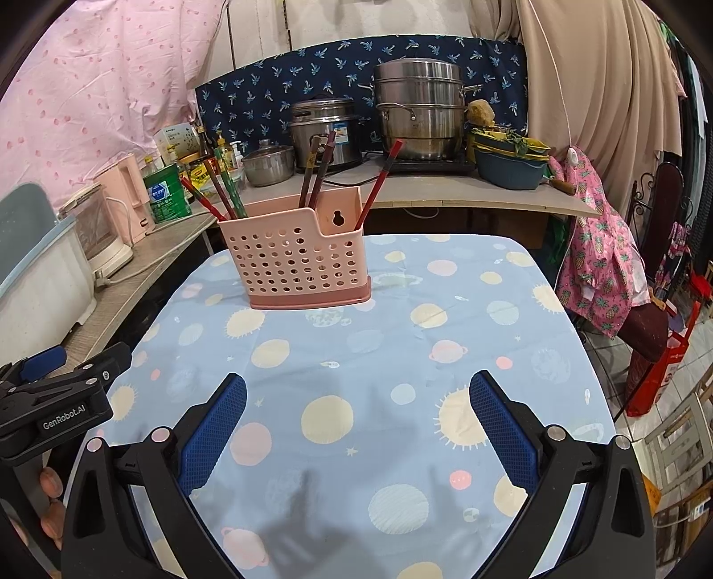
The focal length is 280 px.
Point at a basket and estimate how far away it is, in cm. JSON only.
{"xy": [303, 258], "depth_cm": 34.0}
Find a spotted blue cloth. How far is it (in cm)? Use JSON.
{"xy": [357, 465], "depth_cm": 21.3}
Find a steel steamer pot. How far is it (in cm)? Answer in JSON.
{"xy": [419, 93], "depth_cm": 58.6}
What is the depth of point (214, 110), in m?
0.916
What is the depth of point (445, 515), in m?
0.165
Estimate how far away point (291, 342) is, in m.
0.338
